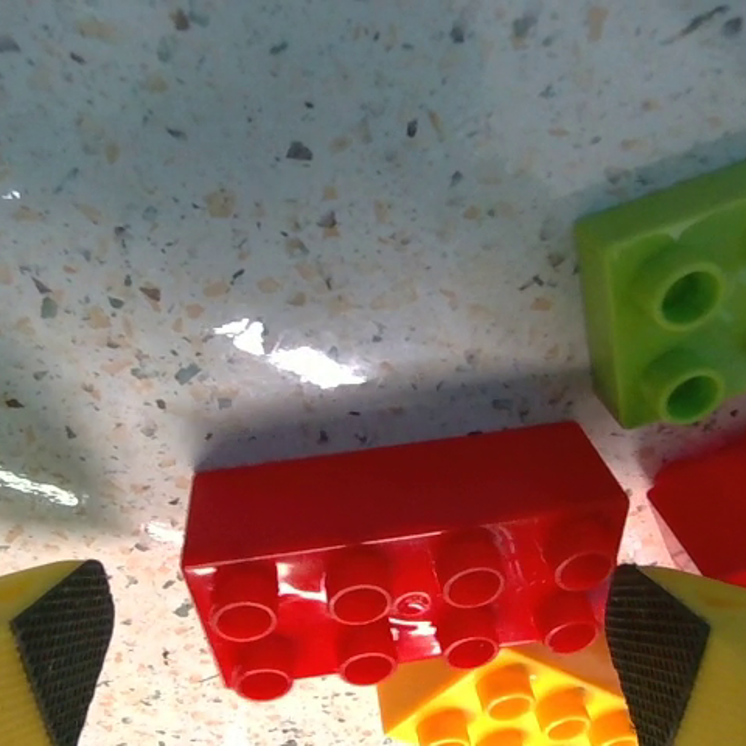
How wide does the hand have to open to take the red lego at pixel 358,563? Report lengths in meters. 0.034 m
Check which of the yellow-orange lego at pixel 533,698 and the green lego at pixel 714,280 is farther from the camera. the yellow-orange lego
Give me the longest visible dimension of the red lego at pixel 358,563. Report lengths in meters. 0.062 m
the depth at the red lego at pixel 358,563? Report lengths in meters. 0.083 m
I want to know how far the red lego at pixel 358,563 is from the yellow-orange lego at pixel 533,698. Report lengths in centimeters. 4.7 cm
